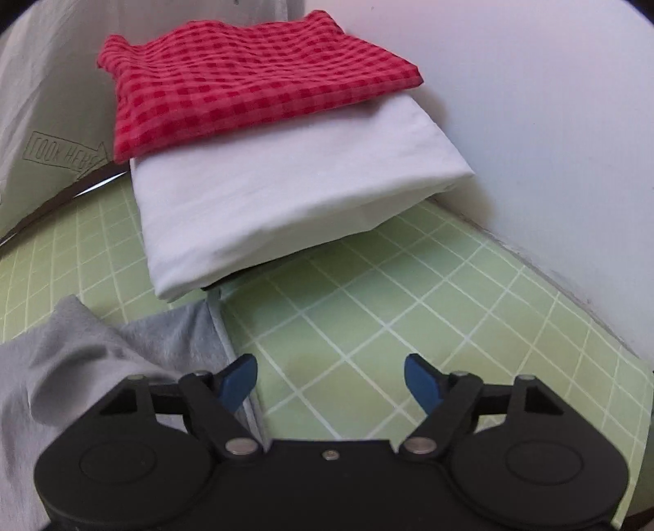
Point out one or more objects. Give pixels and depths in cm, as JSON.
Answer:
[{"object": "wall", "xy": [551, 122], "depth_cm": 20.5}]

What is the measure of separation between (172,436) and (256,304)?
0.542 feet

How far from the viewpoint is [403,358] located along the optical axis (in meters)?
0.20

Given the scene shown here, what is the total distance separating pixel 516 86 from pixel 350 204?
0.772 feet

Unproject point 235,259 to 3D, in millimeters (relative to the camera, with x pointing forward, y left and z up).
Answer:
(157, 53, 12)

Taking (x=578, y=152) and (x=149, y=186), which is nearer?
(x=149, y=186)

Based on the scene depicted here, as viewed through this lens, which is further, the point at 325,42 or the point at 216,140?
the point at 325,42

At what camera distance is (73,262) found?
227 mm

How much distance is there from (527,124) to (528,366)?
0.752ft

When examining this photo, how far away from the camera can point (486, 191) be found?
0.30 meters

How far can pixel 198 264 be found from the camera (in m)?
0.14

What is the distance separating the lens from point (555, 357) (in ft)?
0.65

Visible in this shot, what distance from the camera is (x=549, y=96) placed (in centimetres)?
19.3

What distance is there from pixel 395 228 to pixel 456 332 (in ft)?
0.41

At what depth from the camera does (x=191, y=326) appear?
7.43 inches

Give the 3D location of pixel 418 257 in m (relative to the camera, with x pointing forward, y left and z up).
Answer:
(0.268, -0.077, 0.023)

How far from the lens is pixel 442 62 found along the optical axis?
10.57 inches
